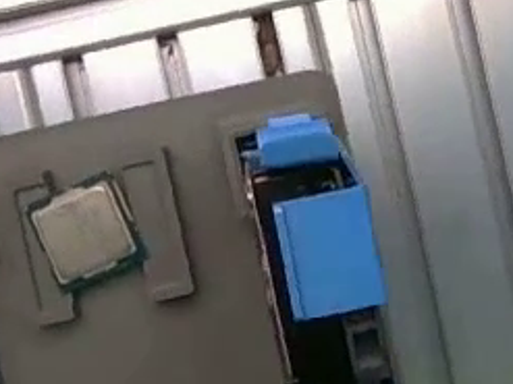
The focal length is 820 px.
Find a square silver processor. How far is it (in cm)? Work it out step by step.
Pixel: (86, 235)
Edges: (43, 250), (125, 214)
Size in pixels = sqrt((125 - 43)^2 + (250 - 214)^2) = 90 px
Actual size ≈ 3.5 cm
Depth = focal length * actual size / size in pixels = 820 * 3.5 / 90 = 31.9 cm
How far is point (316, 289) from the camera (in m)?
0.176
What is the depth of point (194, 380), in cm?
32.9
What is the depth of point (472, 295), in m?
0.337
